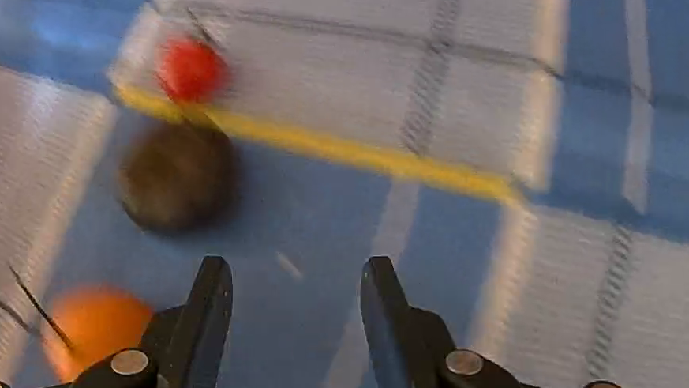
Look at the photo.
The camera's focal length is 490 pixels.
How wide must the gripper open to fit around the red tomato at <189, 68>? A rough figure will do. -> About 3 cm.
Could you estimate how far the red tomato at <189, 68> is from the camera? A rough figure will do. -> About 18 cm.
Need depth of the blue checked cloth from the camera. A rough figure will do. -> About 15 cm.
